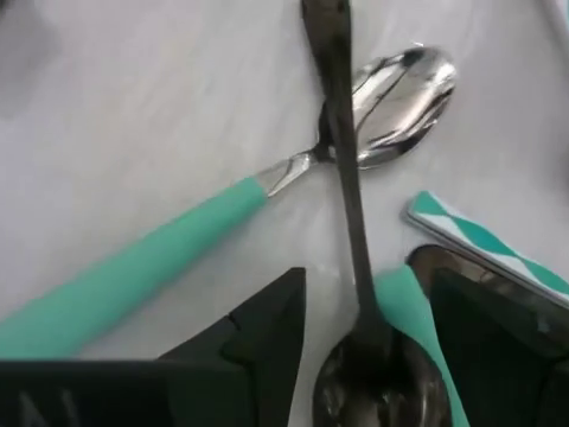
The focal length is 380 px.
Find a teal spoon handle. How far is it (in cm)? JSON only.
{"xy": [63, 319], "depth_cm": 11.2}
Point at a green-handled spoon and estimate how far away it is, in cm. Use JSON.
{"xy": [403, 87], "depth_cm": 13.7}
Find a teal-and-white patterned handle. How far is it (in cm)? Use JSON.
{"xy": [442, 221], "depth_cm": 13.8}
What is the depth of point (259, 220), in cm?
13.8
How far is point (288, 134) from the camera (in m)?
0.145
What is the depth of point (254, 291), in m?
0.133
